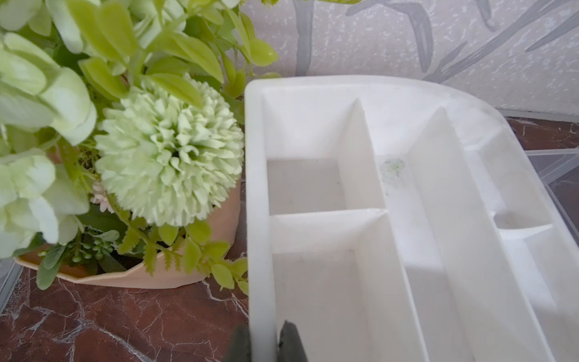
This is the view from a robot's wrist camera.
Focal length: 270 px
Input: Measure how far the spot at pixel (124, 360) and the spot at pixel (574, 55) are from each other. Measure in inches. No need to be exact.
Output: 29 inches
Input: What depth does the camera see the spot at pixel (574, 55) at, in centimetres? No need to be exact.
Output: 45 centimetres
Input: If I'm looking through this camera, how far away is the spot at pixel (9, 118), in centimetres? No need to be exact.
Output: 8 centimetres
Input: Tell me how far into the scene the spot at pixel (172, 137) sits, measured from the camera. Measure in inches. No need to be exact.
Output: 4 inches
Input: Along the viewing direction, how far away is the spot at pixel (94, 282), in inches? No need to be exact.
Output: 7 inches
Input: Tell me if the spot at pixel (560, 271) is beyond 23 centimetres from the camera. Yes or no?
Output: no
